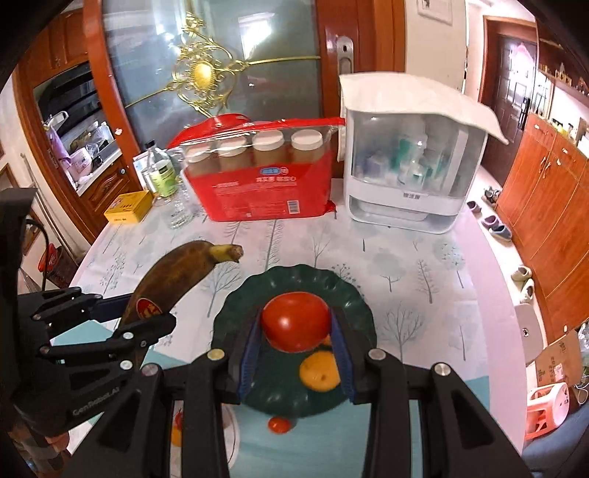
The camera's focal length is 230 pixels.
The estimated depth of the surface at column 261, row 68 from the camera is 399 millimetres.
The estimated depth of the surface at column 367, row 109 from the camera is 263 millimetres.
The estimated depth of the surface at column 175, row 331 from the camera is 340 millimetres.
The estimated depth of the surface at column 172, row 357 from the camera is 309 millimetres.
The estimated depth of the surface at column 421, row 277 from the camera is 364 millimetres.
